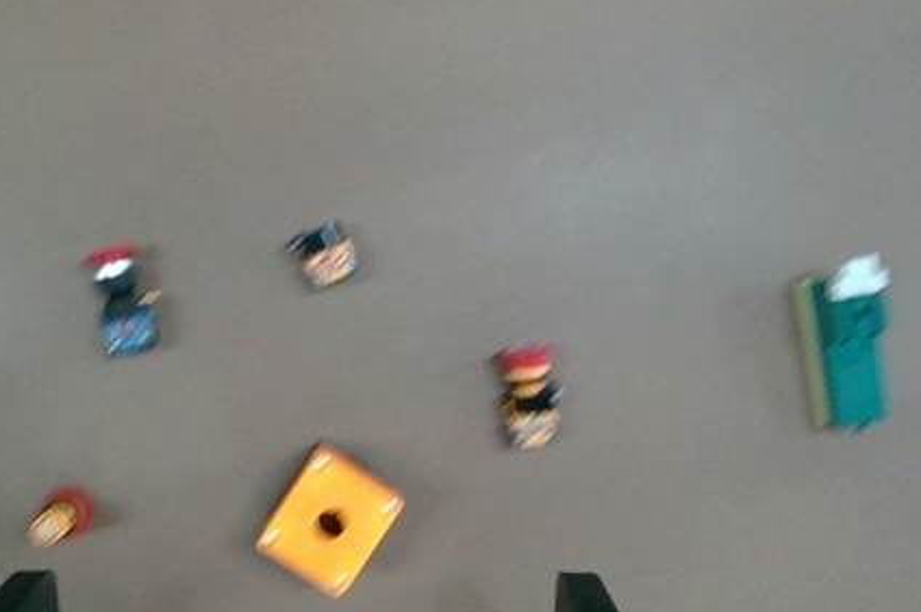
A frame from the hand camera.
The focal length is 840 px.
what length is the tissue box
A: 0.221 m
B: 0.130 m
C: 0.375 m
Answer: B: 0.130 m
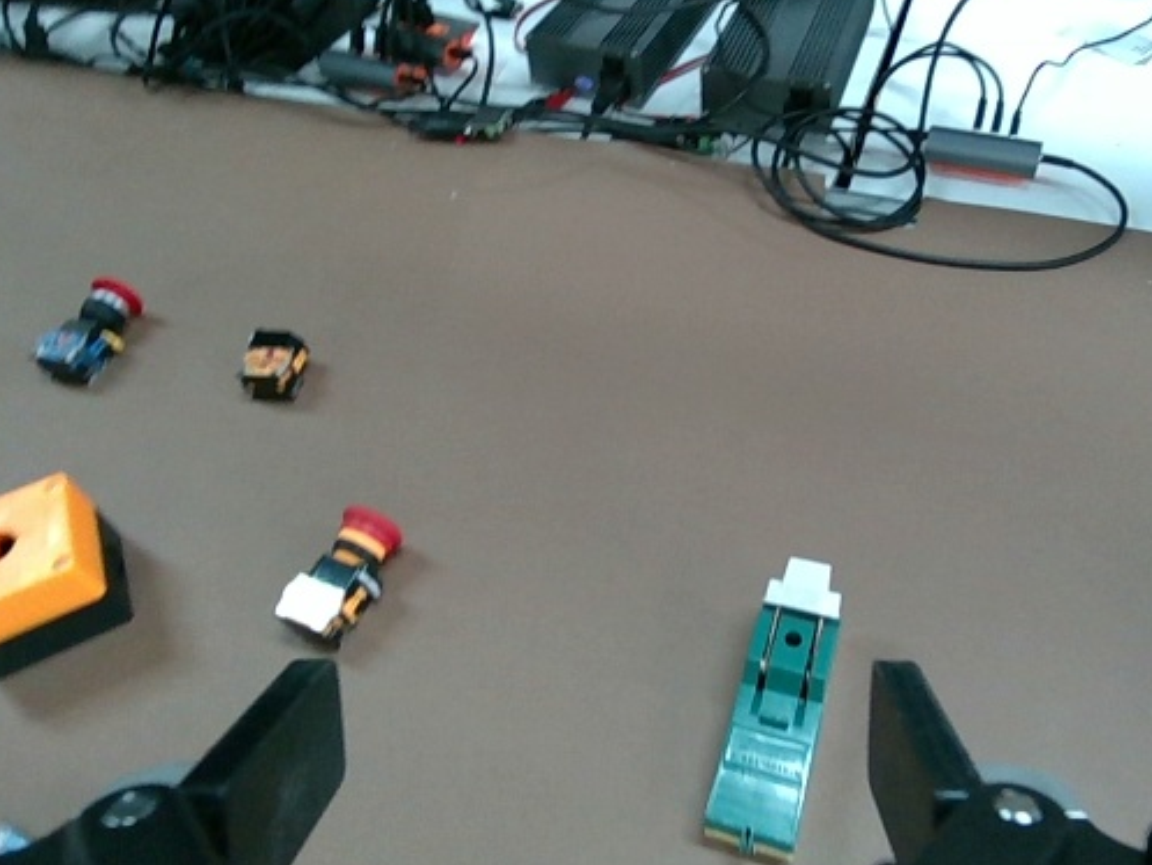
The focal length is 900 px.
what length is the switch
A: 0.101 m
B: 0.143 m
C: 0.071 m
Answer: B: 0.143 m
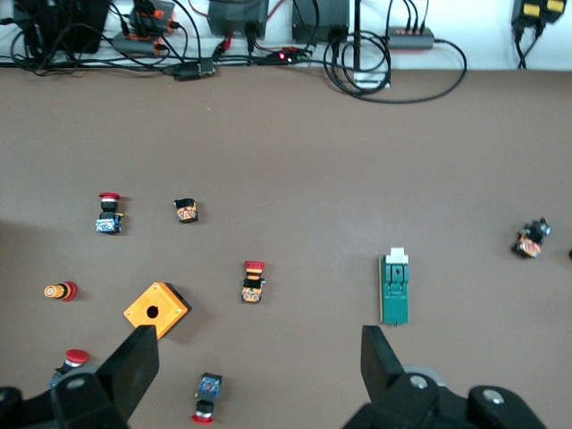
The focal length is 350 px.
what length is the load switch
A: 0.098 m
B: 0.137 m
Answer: B: 0.137 m
